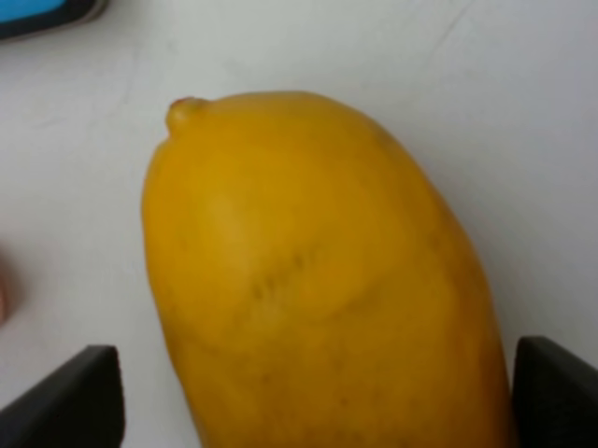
Prompt: Is the point at (391,218) less than 4 centimetres away from where the picture was taken?
Response: No.

Prompt: Is the point at (214,267) less than 4 centimetres away from where the picture was taken?
Response: No.

Prompt: Is the point at (116,68) less than 18 centimetres away from where the picture was taken?
Response: Yes.

Prompt: Is the point at (352,375) less than 5.5 centimetres away from where the picture was taken?
Response: No.

Prompt: Is the point at (422,272) less than 15 centimetres away from where the picture was taken?
Response: Yes.

